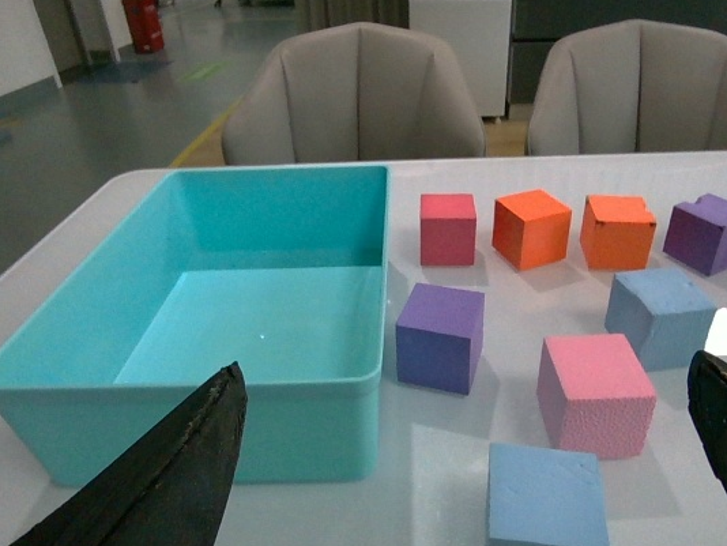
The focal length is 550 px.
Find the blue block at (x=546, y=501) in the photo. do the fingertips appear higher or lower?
Higher.

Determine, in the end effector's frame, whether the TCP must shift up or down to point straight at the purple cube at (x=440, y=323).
Down.

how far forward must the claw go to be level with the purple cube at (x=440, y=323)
24.8 centimeters.

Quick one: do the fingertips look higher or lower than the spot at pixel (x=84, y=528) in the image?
Higher.

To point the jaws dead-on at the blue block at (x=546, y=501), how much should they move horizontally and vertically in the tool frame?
6.7 centimeters right; 18.9 centimeters down.

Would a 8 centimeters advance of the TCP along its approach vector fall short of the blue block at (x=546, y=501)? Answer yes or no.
Yes.

